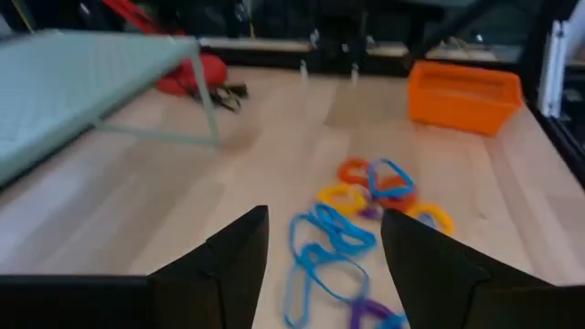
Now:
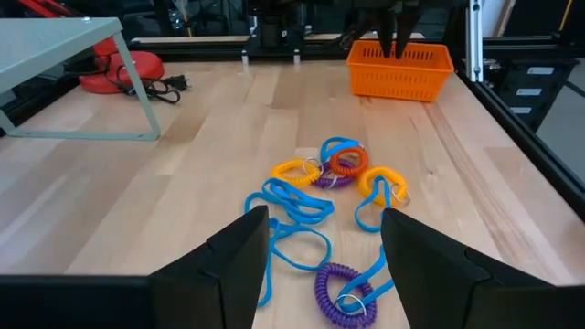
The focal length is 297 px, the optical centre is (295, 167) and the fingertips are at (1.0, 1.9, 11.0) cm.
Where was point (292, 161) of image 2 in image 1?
[339, 186]
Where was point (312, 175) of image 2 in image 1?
[358, 204]
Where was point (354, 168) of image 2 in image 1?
[401, 202]
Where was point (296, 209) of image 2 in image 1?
[338, 237]
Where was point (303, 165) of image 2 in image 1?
[351, 193]
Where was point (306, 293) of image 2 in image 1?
[341, 324]
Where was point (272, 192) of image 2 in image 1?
[318, 216]
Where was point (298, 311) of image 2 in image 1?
out of view
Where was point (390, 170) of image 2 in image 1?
[439, 209]
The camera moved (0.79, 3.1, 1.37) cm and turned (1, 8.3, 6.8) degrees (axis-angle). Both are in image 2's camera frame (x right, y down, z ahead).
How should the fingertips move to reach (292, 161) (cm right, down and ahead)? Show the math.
Same point in image 1: (339, 186)
Lens distortion: small
Without the rotation = (339, 186) rotated by (-1, -8.3, -6.8) degrees = (298, 188)
Disparity in y = 188 - 161 = 27 px
Pixels from centre = 188 - 167 = 21 px
Depth = (focal length * move down - pixels from centre * move ahead) / disparity = (297 * 3.1 - 21 * 1.37) / 27 = (920.7 - 28.77) / 27 = 891.93 / 27 = 33.0 cm
Right of the camera = (x - centre x) * depth / focal length = (292 - 295) * 33.0 / 297 = -0.3 cm
Down from the camera = (y - centre y) * depth / focal length = (161 - 167) * 33.0 / 297 = -0.7 cm
Offset = (right, down, depth) - fingertips = (-0.3, -0.7, 33.0) - (1.0, 1.9, 11.0) = (-1.3, -2.6, 22.0) cm
Between the fingers? no
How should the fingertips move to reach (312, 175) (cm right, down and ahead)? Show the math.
Same point in image 1: (358, 204)
Lens distortion: small
Without the rotation = (358, 204) rotated by (-1, -8.3, -6.8) degrees = (318, 203)
Disparity in y = 203 - 175 = 28 px
Pixels from centre = 203 - 167 = 36 px
Depth = (focal length * move down - pixels from centre * move ahead) / disparity = (297 * 3.1 - 36 * 1.37) / 28 = (920.7 - 49.32) / 28 = 871.38 / 28 = 31.1 cm
Right of the camera = (x - centre x) * depth / focal length = (312 - 295) * 31.1 / 297 = 1.8 cm
Down from the camera = (y - centre y) * depth / focal length = (175 - 167) * 31.1 / 297 = 0.8 cm
Offset = (right, down, depth) - fingertips = (1.8, 0.8, 31.1) - (1.0, 1.9, 11.0) = (0.8, -1.1, 20.1) cm
Between the fingers? no
